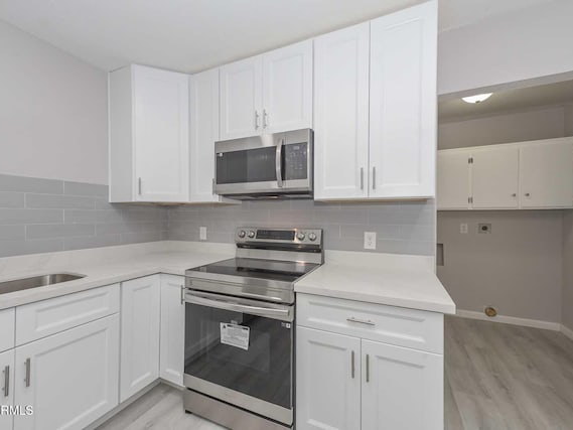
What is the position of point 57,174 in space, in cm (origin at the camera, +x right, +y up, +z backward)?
(-158, 28, -181)

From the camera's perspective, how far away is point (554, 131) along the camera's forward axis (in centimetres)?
314

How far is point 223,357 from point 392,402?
3.02 feet

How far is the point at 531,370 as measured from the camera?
2277 mm

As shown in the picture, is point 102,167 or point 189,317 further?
point 102,167

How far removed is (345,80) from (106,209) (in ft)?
6.63

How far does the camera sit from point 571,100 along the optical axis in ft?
9.72

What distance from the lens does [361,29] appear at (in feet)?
5.11

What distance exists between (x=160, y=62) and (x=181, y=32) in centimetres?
45

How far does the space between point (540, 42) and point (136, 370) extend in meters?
3.14

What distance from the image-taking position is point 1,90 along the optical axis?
5.05ft

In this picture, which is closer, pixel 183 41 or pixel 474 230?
pixel 183 41

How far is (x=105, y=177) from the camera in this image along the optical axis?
2.09m

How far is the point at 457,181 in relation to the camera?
3.32 metres

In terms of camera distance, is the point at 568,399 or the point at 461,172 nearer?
the point at 568,399

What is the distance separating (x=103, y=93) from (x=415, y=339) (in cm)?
267

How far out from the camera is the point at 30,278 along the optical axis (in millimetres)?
1546

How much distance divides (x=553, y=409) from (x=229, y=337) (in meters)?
2.21

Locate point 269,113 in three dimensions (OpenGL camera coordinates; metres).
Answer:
(-0.12, 0.69, -1.81)

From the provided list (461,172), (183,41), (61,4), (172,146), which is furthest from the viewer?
(461,172)

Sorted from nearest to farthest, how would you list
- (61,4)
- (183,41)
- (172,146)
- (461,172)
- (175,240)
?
1. (61,4)
2. (183,41)
3. (172,146)
4. (175,240)
5. (461,172)

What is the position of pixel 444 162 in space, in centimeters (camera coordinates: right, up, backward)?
(199, 66, -340)

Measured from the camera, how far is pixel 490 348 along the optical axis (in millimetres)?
2657
